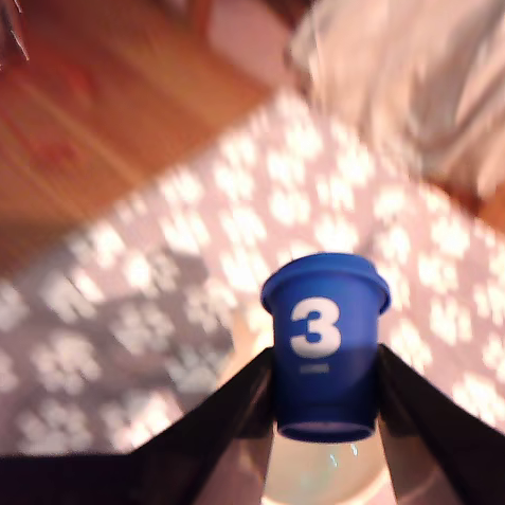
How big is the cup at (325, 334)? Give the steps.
Real size ≈ 4.6 cm
Endpoints: (325, 253), (325, 442)
Size in the image = 442 − 253 = 189 px
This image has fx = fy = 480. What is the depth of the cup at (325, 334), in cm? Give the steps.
Distance from the camera = focal length × real size ÷ size in the image = 480 × 4.6 ÷ 189 = 11.7 cm
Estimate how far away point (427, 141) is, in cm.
54.2
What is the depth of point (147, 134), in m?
0.392
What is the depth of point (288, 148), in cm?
40.9
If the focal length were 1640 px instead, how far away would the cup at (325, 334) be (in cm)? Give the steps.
Distance from the camera = focal length × real size ÷ size in the image = 1640 × 4.6 ÷ 189 = 39.9 cm
